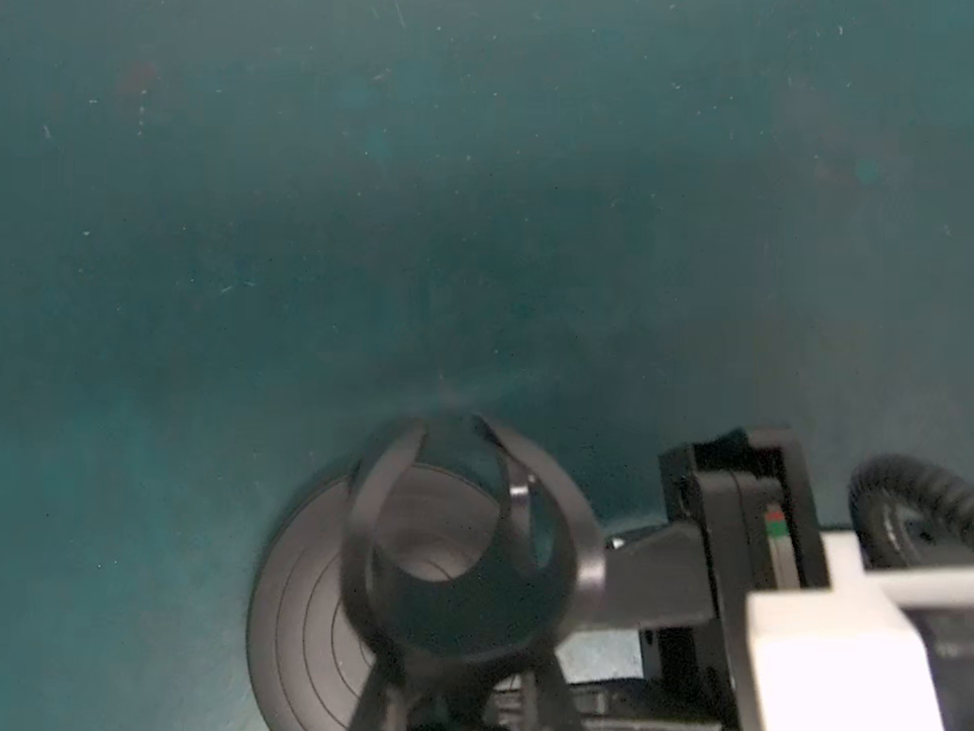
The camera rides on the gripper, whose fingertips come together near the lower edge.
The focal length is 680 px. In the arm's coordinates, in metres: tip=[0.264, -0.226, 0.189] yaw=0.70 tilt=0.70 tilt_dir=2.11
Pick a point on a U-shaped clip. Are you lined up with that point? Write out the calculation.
U-shaped clip: pixel (365, 547)
Where the gripper would land if lowered vertically: (454, 715)
Gap right in the image ≈ -0.012 m
Gap up in the image ≈ 0.021 m
Image right, in the arm's axes = (cos(yaw), sin(yaw)) = (cos(0.70), sin(0.70)) = (0.765, 0.644)
Image up, in the arm's axes = (-sin(yaw), cos(yaw)) = (-0.644, 0.765)
Move = gap right * image right + gap up * image up = -0.012 * (0.765, 0.644) + 0.021 * (-0.644, 0.765) = (-0.023, 0.008) m
New position = tip + move = (0.264, -0.226) + (-0.023, 0.008) = (0.241, -0.218) m
Length of the move = sqrt((-0.023)^2 + 0.008^2) = 0.024 m
Lined up (within 0.02 m)? 0.024 >= 0.02, so no
